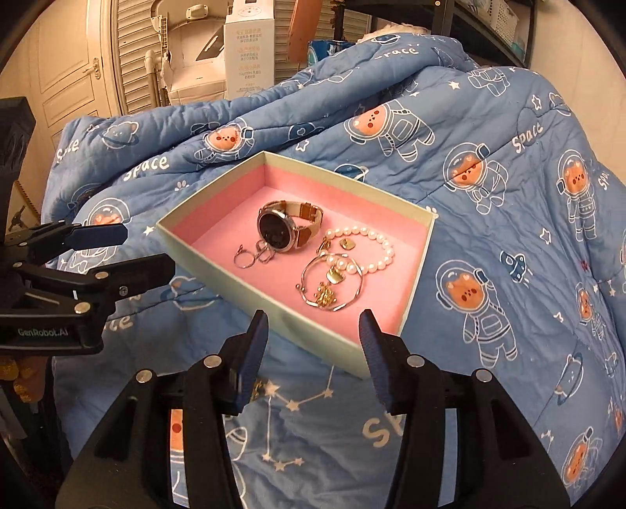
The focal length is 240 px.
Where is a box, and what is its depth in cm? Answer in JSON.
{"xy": [205, 230], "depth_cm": 23.1}
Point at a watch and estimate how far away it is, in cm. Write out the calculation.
Location: (277, 228)
Endpoints: (257, 224), (319, 229)
Apparent size = sqrt((319 - 257)^2 + (229 - 224)^2) = 62 px
Physical size: about 5.7 cm
Depth = focal length * physical size / apparent size = 240 * 5.7 / 62 = 22.1 cm
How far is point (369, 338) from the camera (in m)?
0.097
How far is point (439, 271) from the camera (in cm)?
21.7
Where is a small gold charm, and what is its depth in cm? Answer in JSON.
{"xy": [346, 242], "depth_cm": 23.3}
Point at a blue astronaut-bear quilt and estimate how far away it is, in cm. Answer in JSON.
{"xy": [507, 292], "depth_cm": 20.0}
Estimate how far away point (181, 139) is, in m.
0.279
